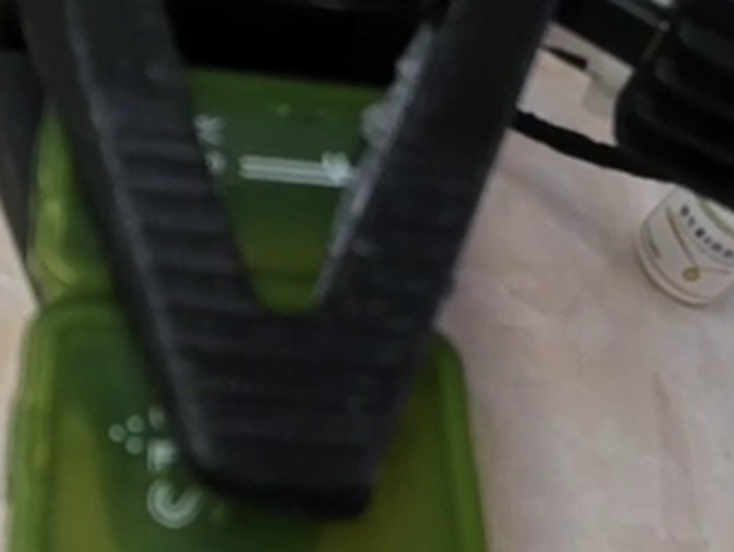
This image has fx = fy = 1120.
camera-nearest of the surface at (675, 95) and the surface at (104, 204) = surface at (104, 204)
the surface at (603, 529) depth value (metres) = 0.283
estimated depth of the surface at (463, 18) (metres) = 0.105
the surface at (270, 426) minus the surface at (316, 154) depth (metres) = -0.024
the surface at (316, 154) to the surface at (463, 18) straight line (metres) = 0.019
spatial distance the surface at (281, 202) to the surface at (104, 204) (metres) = 0.020
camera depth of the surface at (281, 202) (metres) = 0.105
